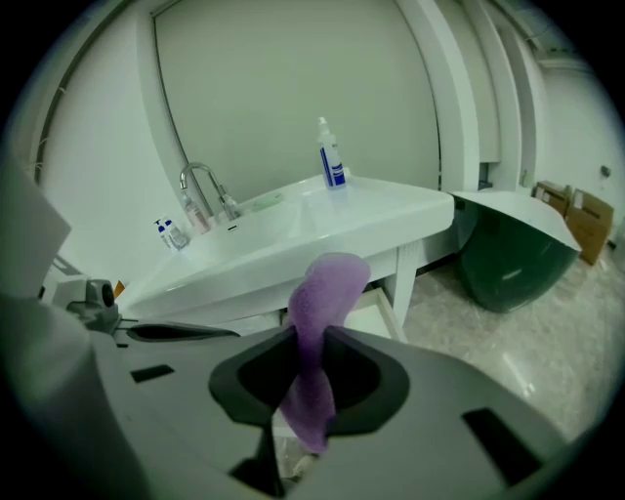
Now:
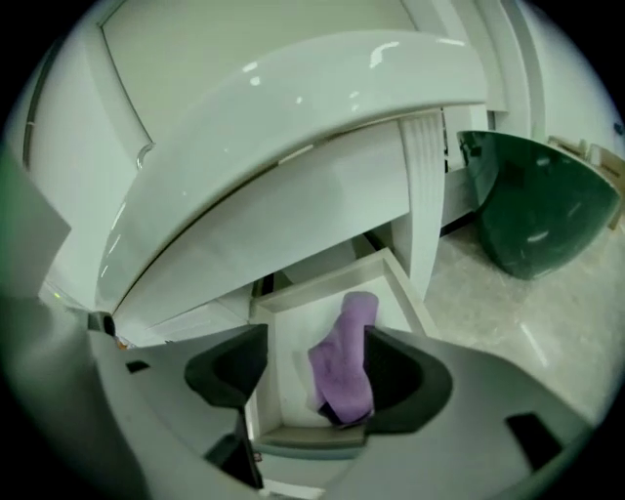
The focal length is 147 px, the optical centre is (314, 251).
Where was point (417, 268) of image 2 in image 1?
[398, 301]
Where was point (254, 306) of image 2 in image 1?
[285, 318]
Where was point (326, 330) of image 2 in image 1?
hidden
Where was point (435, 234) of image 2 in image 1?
[410, 283]
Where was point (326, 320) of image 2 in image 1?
hidden
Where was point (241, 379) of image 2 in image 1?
on the gripper
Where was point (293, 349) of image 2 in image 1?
hidden
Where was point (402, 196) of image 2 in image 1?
[393, 265]
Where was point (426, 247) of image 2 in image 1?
[404, 290]
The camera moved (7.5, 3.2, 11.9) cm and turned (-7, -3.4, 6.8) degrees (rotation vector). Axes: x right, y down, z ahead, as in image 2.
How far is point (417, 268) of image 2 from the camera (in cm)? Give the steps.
In image 1: (398, 301)
Lens distortion: too large to triangulate
Depth ~ 19.9 cm
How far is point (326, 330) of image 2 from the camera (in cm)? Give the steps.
In image 1: hidden, so can't triangulate
Depth ~ 22.9 cm
